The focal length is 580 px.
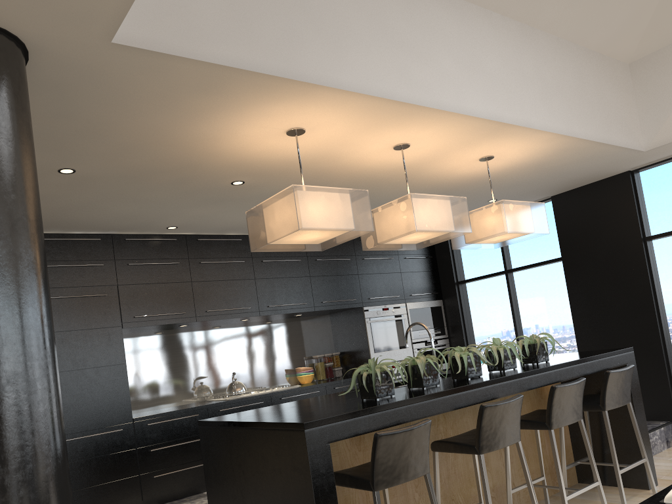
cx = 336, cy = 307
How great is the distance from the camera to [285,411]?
3.29 metres

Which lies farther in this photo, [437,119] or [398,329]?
[398,329]

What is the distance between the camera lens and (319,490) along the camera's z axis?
103 inches

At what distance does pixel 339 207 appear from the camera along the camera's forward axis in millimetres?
3324

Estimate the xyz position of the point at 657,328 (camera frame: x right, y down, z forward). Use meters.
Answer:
(3.17, 0.21, 5.70)

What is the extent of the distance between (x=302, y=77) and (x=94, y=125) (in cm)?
114

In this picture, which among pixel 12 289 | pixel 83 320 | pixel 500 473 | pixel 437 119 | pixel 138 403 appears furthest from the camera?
pixel 138 403

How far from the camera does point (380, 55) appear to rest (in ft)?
10.8

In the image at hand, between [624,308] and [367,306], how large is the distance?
281 centimetres

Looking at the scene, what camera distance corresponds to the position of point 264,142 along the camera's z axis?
12.0ft

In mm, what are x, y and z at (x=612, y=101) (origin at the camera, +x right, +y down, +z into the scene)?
(2364, -1762, 4951)

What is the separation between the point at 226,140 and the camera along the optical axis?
354 centimetres

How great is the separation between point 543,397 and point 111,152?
365 centimetres

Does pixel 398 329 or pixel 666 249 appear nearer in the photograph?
pixel 666 249

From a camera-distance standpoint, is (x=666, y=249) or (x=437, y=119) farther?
(x=666, y=249)

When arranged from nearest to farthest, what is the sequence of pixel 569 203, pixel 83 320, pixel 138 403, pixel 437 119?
pixel 437 119
pixel 83 320
pixel 138 403
pixel 569 203

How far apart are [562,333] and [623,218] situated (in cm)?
145

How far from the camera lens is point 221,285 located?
19.4ft

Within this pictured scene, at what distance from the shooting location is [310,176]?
4.52 m

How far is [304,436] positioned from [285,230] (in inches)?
47.1

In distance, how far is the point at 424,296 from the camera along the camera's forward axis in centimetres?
766

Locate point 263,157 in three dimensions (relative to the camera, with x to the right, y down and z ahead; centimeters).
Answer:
(-49, -102, 394)

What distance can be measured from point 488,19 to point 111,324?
155 inches
